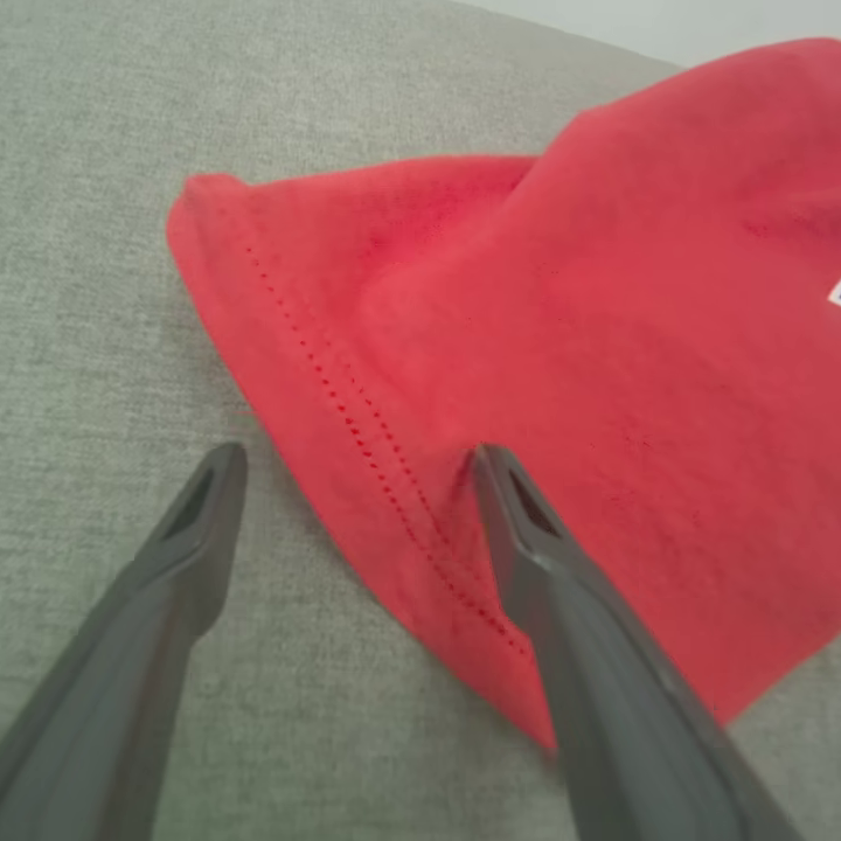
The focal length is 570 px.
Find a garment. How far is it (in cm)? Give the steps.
Pixel: (737, 305)
Endpoints: (609, 106), (745, 705)
Apparent span = sqrt((745 - 609)^2 + (705 - 106)^2) = 614 px
Real span ≈ 13.4 cm
Distance from the camera = focal length * real span / apparent span = 570 * 13.4 / 614 = 12.4 cm
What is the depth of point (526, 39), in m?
0.255
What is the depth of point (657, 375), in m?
0.124
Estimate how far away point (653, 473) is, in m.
0.117
